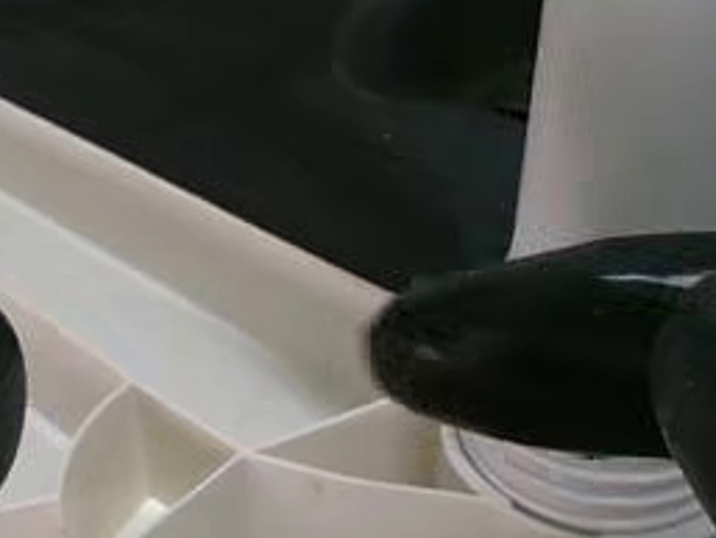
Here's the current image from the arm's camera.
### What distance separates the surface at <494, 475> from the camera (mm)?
That's 205 mm.

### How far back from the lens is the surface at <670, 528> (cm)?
Approximately 19.5 cm.

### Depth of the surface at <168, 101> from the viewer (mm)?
That's 367 mm.

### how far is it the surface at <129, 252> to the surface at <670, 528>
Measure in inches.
They're about 5.7 in apart.

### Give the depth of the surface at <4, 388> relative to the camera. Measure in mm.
Looks like 95 mm.

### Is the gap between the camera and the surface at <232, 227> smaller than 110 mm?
No.

